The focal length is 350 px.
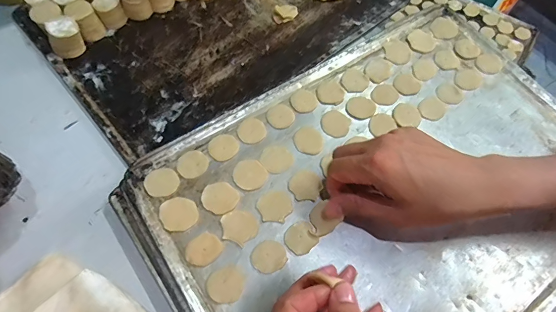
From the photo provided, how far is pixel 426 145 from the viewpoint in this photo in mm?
285

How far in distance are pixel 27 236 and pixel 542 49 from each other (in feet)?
6.846

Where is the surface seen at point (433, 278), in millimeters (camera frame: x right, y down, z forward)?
(143, 113, 313)

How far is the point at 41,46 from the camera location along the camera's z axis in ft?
1.547

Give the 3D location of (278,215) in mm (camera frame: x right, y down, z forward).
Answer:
(2, 58, 343)

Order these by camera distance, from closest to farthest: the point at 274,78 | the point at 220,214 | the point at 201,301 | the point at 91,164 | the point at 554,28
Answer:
the point at 201,301
the point at 220,214
the point at 91,164
the point at 274,78
the point at 554,28

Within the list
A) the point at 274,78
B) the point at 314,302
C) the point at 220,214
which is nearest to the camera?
the point at 314,302

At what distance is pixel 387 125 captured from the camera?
38.4 centimetres

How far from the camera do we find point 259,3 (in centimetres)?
51.6

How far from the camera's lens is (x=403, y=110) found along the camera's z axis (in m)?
0.395

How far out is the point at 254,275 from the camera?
12.49 inches

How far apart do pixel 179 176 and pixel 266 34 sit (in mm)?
246

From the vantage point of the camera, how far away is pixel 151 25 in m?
0.501

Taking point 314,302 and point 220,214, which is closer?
point 314,302

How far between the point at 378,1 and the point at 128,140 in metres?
0.398

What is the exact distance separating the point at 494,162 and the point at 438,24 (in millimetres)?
253

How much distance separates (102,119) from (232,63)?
0.170 m

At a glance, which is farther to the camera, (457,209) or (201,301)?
(201,301)

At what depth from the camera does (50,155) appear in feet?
1.346

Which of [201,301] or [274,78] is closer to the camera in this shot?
[201,301]

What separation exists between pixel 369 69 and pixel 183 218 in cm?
27.0

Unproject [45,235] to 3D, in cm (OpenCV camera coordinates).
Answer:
(-22.8, 7.9, 36.8)

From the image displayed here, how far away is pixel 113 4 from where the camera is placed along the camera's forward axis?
18.25 inches
